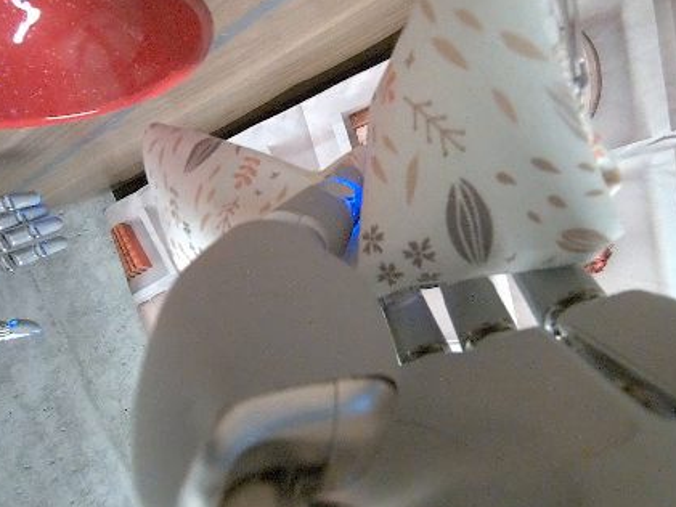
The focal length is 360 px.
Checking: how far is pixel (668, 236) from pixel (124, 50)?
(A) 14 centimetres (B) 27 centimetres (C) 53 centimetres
(C)
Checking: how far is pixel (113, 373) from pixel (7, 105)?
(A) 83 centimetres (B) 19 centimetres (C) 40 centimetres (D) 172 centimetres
(A)
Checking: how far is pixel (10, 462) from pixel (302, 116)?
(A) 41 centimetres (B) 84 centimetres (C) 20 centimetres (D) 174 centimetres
(B)
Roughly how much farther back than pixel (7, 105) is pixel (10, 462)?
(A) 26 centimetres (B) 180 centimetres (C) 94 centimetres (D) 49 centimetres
(D)
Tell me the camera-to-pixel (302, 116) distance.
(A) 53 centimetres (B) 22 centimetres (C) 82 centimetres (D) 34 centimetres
(A)
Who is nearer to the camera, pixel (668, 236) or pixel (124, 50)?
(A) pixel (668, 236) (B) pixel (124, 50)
(B)
